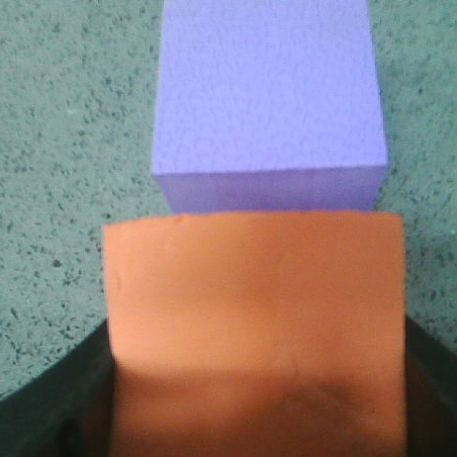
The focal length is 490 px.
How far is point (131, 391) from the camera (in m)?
0.090
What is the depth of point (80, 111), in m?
0.209
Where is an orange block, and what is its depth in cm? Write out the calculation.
Pixel: (256, 323)
Edges: (113, 351), (404, 347)
Span in pixels = √((404 − 113)² + (351 − 347)²) = 291 px
Physical span ≈ 5.3 cm
Depth = focal length × physical span ÷ span in pixels = 490 × 5.3 ÷ 291 = 8.9 cm
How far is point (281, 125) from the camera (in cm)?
12.9
